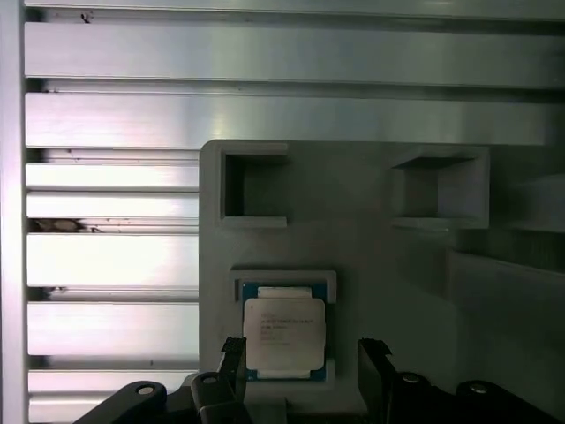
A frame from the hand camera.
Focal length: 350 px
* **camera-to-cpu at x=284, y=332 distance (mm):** 182
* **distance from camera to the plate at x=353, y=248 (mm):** 196
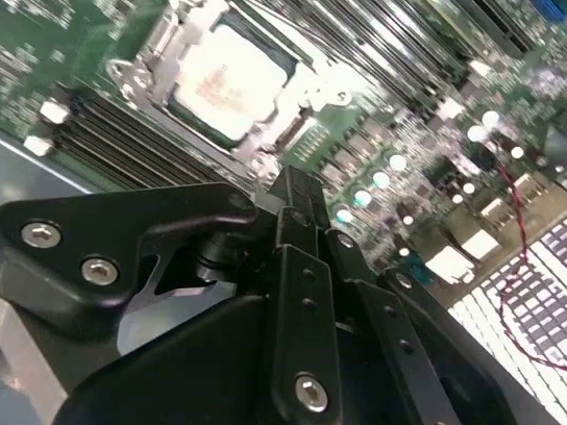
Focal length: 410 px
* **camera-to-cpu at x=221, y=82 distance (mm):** 196
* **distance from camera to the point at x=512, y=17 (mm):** 194
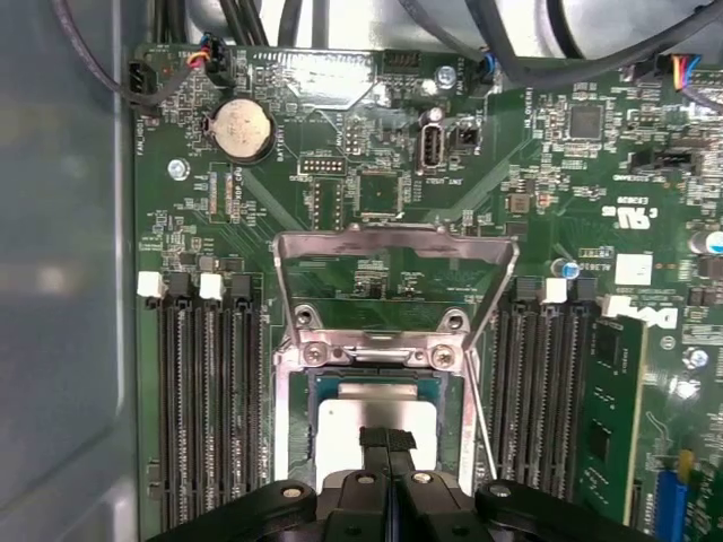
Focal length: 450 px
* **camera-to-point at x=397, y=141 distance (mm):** 163
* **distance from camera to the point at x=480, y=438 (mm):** 171
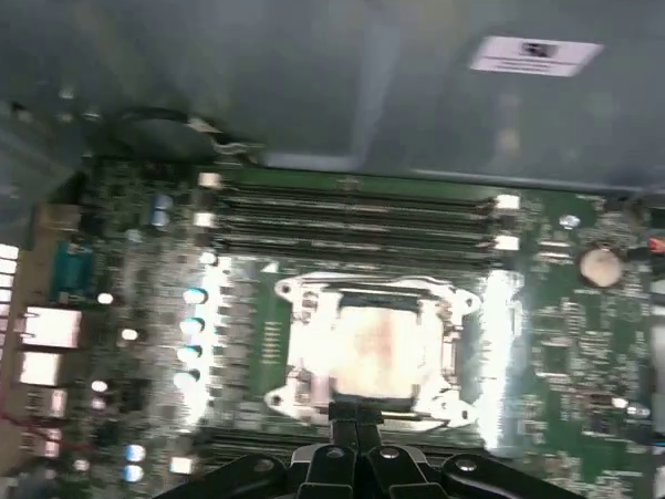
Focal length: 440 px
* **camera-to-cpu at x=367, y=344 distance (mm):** 218
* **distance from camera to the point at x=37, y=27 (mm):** 131
